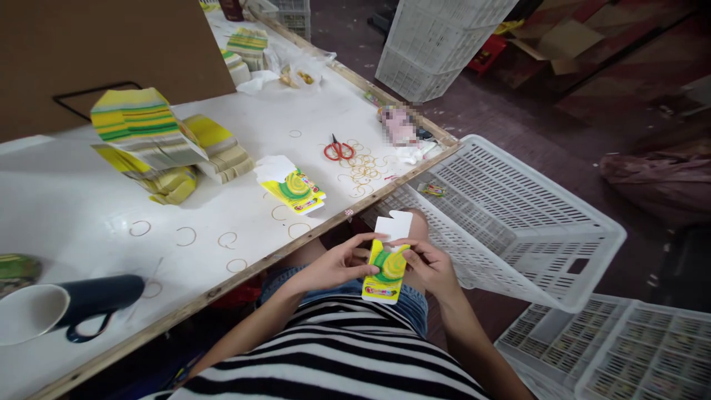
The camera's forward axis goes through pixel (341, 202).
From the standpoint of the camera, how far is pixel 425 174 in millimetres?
911

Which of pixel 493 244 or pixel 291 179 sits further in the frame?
pixel 493 244

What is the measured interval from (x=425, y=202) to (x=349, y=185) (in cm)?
23.6

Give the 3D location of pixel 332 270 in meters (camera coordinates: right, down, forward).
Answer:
(-0.012, 0.126, 0.247)

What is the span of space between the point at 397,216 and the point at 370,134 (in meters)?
0.37

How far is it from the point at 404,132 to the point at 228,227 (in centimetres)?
57.3

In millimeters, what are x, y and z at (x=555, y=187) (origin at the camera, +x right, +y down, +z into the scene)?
(710, -66, 588)

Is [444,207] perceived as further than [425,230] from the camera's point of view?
Yes

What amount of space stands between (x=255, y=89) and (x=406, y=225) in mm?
660

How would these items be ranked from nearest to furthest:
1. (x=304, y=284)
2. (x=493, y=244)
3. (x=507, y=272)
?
(x=304, y=284)
(x=507, y=272)
(x=493, y=244)

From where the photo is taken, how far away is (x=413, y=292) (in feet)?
1.27

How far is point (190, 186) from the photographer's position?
0.37m

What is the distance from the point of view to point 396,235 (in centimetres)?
29.0

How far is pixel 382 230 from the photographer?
291 mm

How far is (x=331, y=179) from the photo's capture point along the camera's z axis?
0.44 meters

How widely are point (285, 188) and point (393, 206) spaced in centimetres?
44.6

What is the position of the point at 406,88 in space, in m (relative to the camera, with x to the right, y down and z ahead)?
(0.530, -1.227, 1.451)

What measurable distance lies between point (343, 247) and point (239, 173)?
1.062ft

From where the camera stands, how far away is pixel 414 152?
48.5cm

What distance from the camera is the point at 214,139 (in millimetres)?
376

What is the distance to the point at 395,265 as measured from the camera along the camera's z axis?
0.27 meters

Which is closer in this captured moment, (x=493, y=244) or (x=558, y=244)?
(x=558, y=244)

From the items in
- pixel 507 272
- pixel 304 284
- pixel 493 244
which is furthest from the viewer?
pixel 493 244
